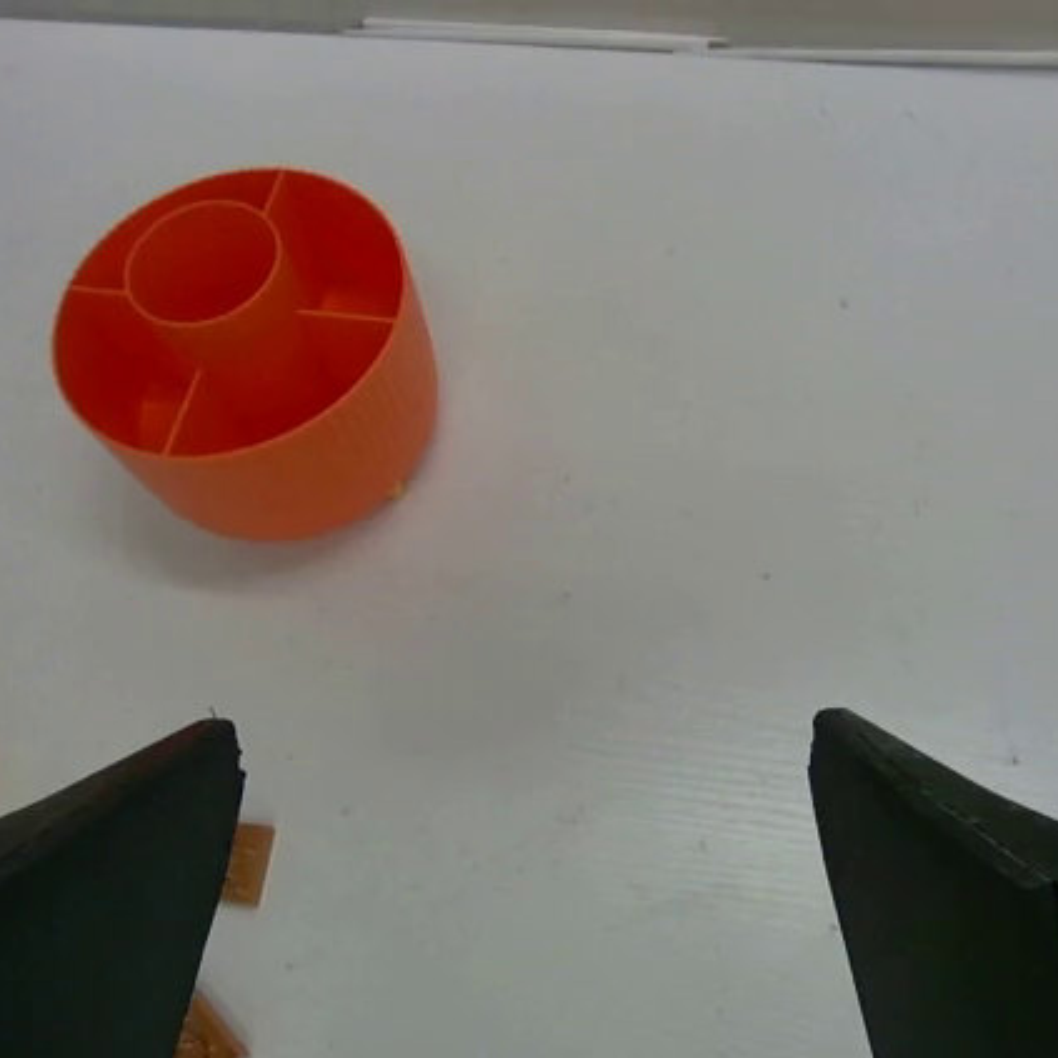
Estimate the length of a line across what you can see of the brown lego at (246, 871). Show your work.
Real size: about 3.1 cm
Endpoints: (240, 903), (256, 825)
Size in the image = sqrt((256 - 240)^2 + (903 - 825)^2) = 80 px
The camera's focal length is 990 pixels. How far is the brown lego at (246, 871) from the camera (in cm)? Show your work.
Depth = focal length * real size / size in the image = 990 * 3.1 / 80 = 38.4 cm
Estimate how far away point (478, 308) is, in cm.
50.6
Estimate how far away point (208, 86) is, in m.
0.595
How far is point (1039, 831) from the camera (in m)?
0.095
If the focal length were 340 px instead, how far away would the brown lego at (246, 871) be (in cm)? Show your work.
Depth = focal length * real size / size in the image = 340 * 3.1 / 80 = 13.2 cm
